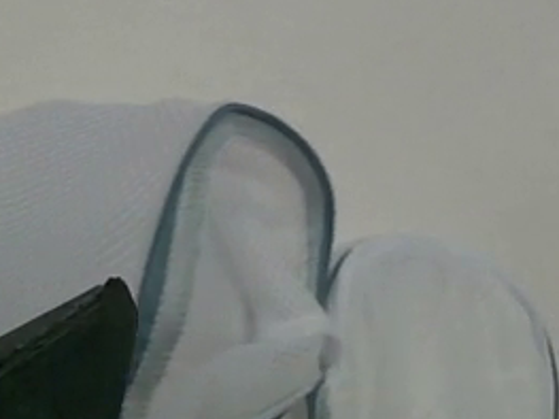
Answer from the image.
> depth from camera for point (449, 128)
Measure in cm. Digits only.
53.1
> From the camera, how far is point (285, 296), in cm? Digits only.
38.9
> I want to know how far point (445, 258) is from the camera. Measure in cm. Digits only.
48.2
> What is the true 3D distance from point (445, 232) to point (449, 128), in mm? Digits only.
79
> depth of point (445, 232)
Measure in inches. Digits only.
19.3
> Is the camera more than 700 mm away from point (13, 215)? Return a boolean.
False
